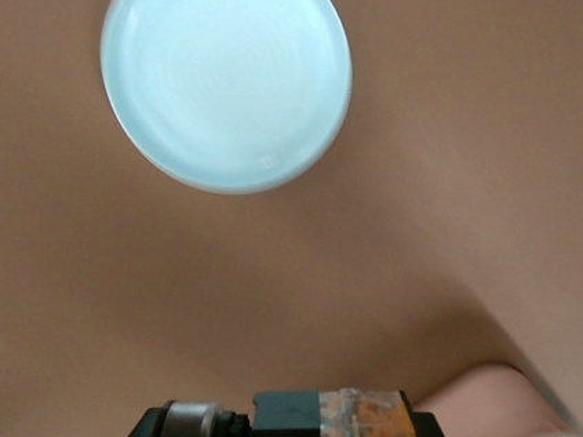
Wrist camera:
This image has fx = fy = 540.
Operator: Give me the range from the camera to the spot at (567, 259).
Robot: 53.1 centimetres
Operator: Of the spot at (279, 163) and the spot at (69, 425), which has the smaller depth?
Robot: the spot at (279, 163)
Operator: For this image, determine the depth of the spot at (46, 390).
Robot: 53.9 centimetres
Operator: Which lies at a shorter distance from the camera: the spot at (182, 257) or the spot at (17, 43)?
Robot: the spot at (17, 43)
